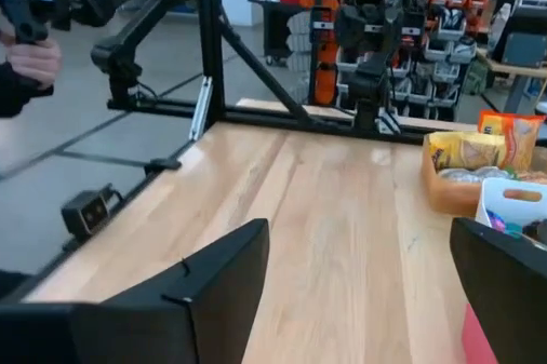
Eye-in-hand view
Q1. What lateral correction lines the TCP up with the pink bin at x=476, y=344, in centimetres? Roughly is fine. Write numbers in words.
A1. right by thirteen centimetres

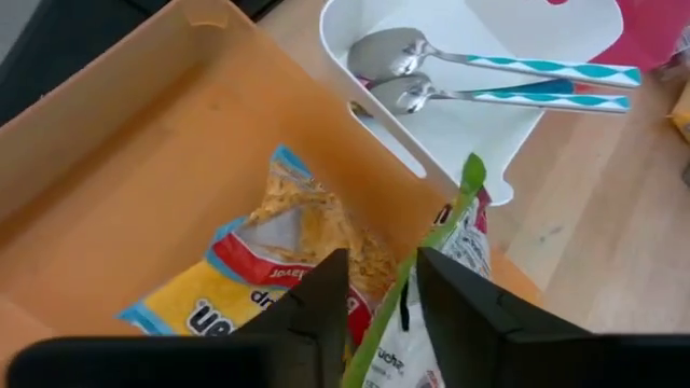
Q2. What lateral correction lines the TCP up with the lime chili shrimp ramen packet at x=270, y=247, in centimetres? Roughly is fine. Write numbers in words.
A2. left by five centimetres

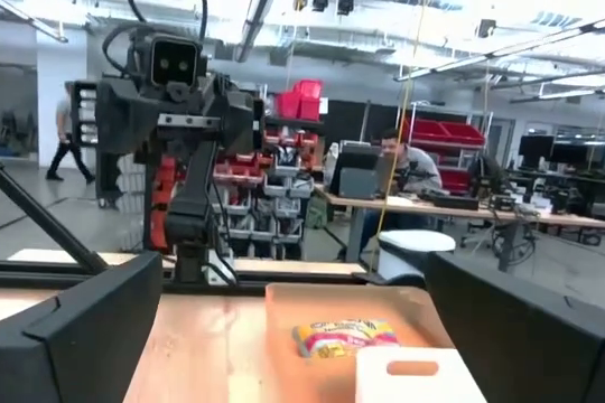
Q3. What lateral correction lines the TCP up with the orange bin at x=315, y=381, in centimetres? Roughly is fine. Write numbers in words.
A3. right by five centimetres

